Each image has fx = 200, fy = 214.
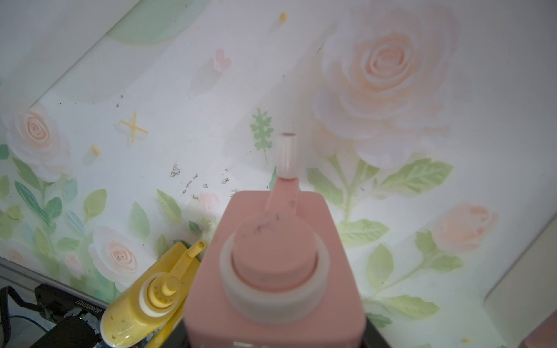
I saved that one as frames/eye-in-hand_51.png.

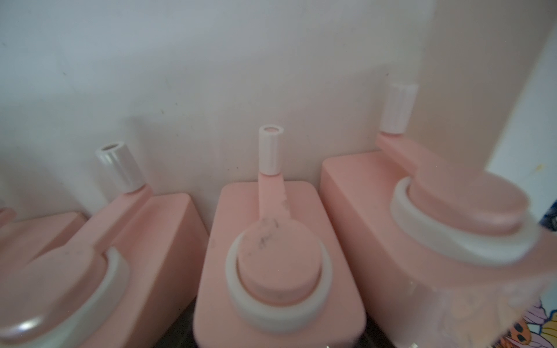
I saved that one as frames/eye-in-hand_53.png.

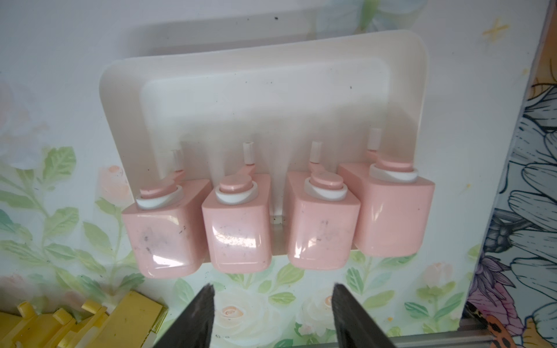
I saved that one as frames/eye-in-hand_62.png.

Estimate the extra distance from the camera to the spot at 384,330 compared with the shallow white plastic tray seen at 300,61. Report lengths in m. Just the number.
0.127
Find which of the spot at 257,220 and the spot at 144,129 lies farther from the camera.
spot at 144,129
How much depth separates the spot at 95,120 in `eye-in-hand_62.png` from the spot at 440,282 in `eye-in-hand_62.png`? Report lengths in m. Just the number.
0.078
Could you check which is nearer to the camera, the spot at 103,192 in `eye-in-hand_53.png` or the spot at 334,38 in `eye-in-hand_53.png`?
spot at 334,38 in `eye-in-hand_53.png`
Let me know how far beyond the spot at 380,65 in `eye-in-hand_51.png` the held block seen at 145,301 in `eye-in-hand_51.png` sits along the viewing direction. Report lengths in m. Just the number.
0.024
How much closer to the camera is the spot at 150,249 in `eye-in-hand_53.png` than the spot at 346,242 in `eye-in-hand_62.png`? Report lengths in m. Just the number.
0.080
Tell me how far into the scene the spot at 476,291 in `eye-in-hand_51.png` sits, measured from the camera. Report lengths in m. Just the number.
0.195
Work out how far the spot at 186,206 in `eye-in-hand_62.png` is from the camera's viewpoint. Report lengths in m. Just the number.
0.162
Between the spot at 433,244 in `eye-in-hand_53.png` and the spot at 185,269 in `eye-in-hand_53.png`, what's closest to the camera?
spot at 433,244 in `eye-in-hand_53.png`
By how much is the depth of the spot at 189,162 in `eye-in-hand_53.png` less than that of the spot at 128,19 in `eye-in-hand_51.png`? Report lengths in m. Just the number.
0.066
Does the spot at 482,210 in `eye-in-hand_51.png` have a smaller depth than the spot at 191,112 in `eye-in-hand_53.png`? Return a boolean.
False
